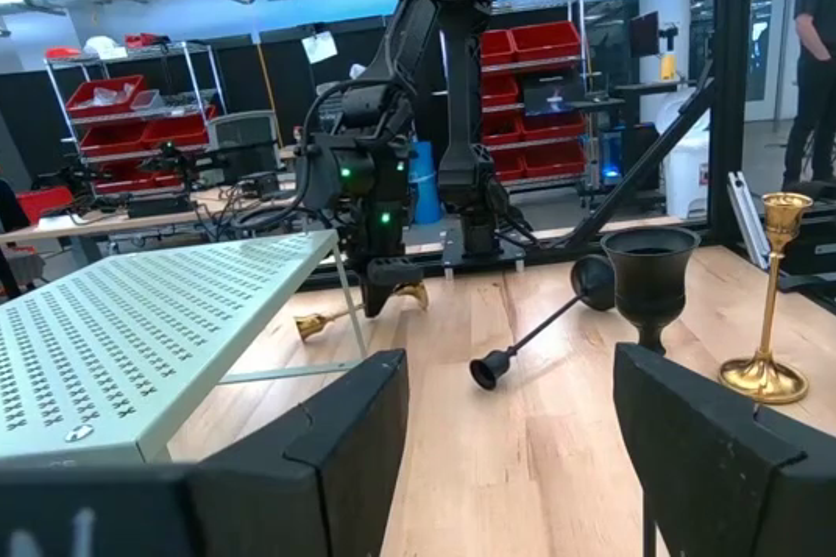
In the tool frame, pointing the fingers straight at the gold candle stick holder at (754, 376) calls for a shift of 22.6 centimetres to the right and 16.1 centimetres down.
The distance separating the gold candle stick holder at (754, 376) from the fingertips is 38.6 centimetres.
